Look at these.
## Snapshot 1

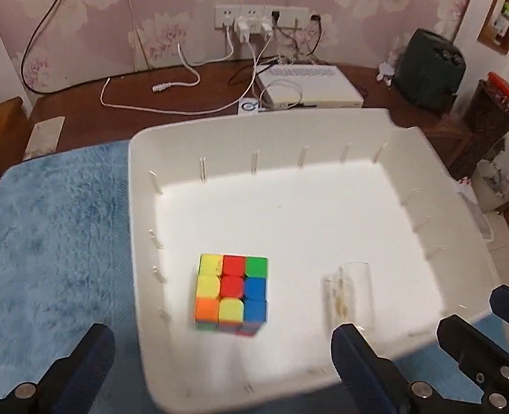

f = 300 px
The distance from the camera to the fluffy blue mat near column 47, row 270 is 25.8 cm.
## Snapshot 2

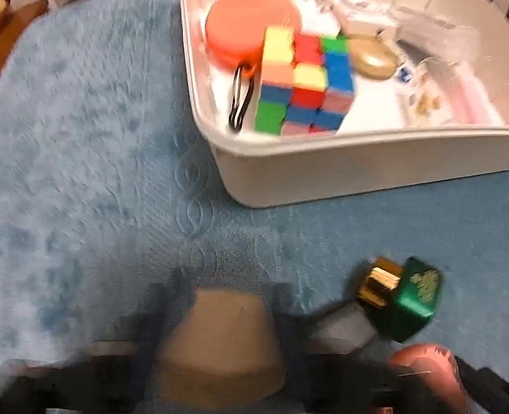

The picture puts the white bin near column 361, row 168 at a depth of 13.8 cm.
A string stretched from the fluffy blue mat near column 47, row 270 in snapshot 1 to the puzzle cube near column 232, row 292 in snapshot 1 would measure 20.5 cm.
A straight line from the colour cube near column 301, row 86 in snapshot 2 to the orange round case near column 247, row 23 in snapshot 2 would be 8.2 cm long.
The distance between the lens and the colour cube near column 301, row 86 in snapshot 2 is 14.8 cm.
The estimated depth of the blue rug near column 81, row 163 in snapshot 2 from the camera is 18.6 cm.
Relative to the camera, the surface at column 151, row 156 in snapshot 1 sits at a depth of 28.0 cm.
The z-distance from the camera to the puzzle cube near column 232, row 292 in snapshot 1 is 21.6 cm.
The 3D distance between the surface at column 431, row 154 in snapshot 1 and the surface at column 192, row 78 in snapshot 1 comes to 85.5 cm.
